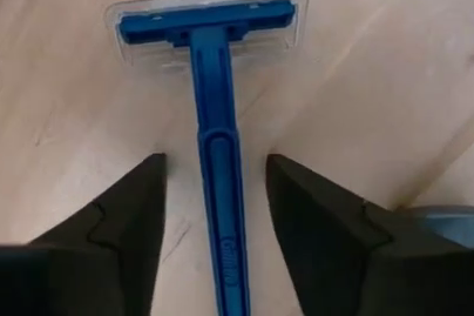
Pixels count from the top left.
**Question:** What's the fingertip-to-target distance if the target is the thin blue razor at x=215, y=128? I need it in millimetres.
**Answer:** 28 millimetres

